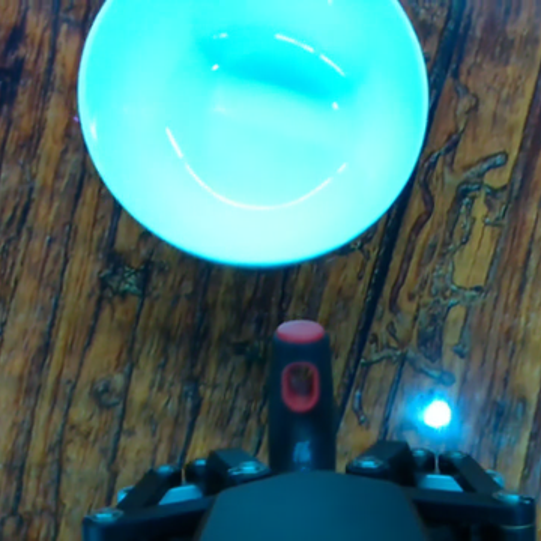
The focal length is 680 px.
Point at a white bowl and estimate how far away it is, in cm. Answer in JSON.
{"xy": [254, 96], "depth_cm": 36.7}
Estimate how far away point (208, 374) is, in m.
0.367
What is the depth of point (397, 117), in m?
0.326
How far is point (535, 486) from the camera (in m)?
0.377
